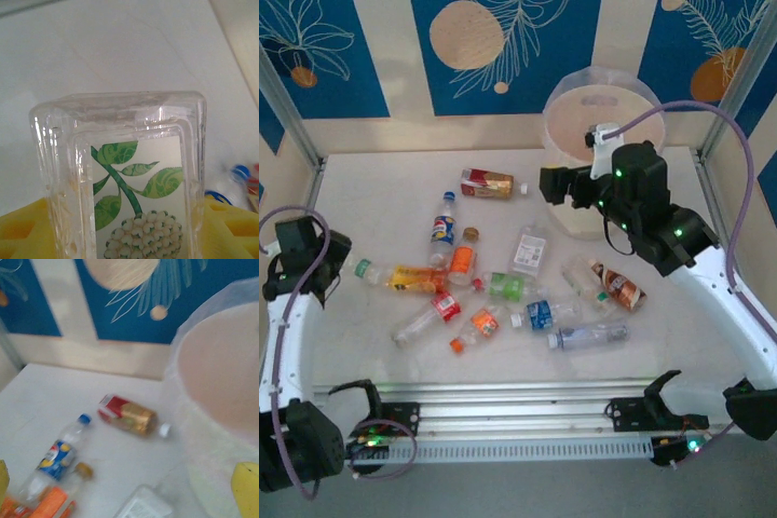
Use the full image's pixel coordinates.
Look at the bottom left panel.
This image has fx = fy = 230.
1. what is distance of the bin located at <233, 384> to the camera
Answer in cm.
About 42.4 cm.
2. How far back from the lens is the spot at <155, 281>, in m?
I'd estimate 0.479 m.
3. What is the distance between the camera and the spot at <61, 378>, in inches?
30.1 in or so.
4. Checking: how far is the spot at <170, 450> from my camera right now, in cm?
Somewhere near 52.0 cm.
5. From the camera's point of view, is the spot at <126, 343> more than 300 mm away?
yes
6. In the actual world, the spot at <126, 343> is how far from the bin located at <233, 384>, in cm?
~30.9 cm
